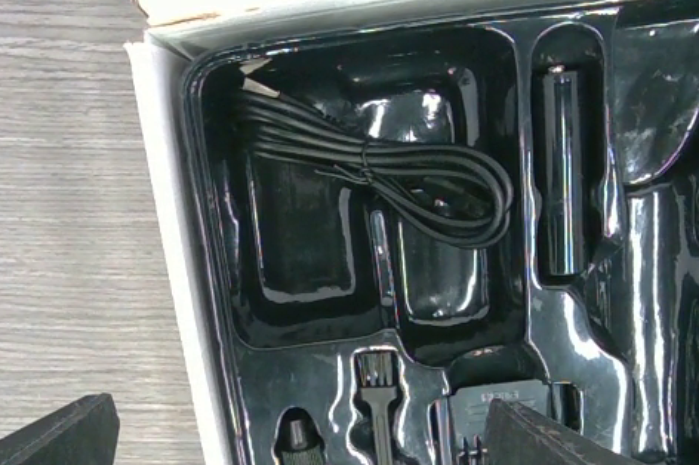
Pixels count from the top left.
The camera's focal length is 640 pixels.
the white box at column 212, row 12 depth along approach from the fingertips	4.2 in
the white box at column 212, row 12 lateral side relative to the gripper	left
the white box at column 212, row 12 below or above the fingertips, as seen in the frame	above
